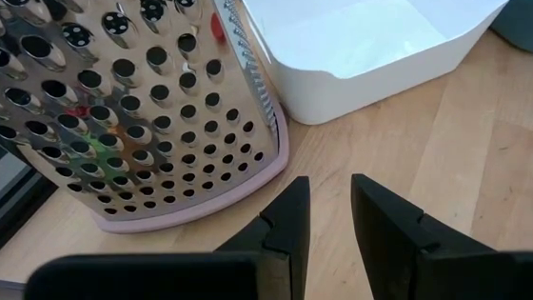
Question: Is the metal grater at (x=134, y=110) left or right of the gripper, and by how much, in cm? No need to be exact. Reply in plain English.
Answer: I need to move sideways to line up with the metal grater at (x=134, y=110), and the move is 8 cm to the left.

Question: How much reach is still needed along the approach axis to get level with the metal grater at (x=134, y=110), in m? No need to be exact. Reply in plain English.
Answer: Looking down the gripper's axis, the fingertips are behind the metal grater at (x=134, y=110) by 0.03 m.

